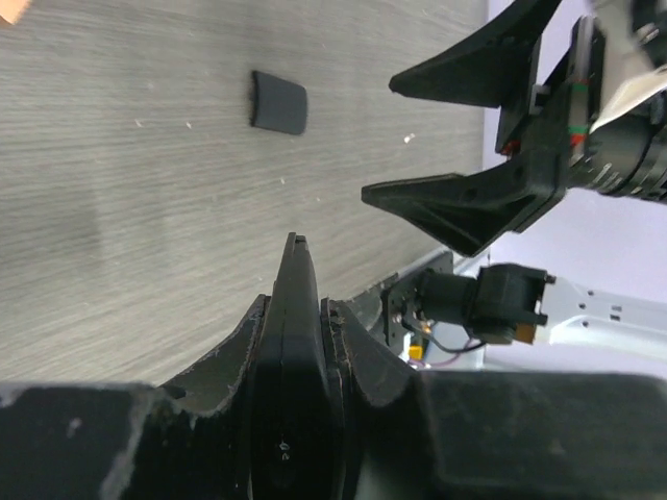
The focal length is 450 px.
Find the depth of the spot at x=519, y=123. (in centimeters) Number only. 26.9
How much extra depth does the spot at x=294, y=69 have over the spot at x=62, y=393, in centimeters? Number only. 31.4
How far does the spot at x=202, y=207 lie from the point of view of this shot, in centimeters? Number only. 28.8
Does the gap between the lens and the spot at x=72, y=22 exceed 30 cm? No
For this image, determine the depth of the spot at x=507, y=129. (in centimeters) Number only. 28.6
